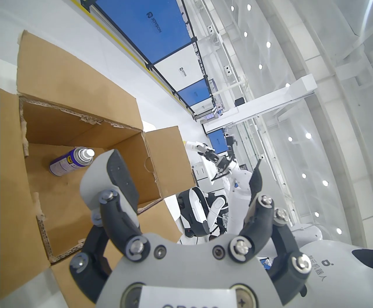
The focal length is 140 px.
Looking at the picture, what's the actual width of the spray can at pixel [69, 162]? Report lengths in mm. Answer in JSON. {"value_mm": 43}
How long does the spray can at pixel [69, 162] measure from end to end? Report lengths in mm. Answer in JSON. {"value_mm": 111}
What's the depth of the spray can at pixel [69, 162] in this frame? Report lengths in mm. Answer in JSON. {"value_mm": 289}
